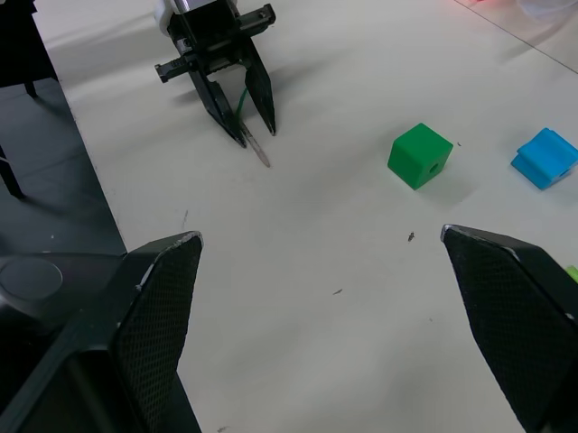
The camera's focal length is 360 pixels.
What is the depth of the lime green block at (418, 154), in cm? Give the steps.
Actual size ≈ 3.8 cm
Endpoints: (400, 176), (437, 133)
Size in pixels = √((437 − 400)² + (176 − 133)²) = 57 px
Depth = focal length × actual size / size in pixels = 360 × 3.8 / 57 = 24.0 cm
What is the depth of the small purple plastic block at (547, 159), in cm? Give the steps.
Actual size ≈ 3.3 cm
Endpoints: (528, 143), (565, 175)
Size in pixels = √((565 − 528)² + (175 − 143)²) = 49 px
Depth = focal length × actual size / size in pixels = 360 × 3.3 / 49 = 24.2 cm
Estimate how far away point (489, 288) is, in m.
0.080
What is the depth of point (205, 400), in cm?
18.5
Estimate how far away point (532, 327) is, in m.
0.066
